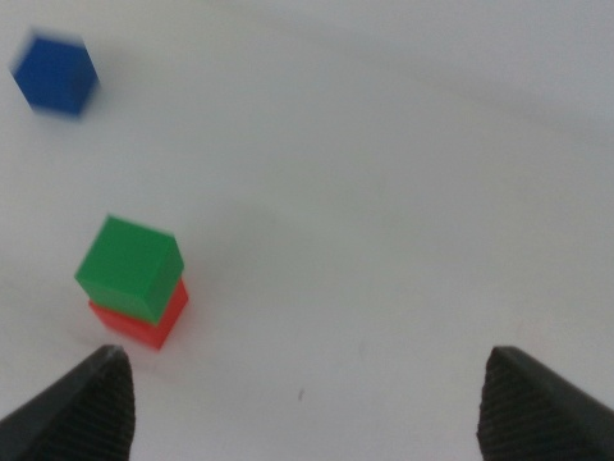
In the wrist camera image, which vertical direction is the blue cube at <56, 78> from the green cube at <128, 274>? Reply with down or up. Up.
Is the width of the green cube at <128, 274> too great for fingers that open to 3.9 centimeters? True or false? True.
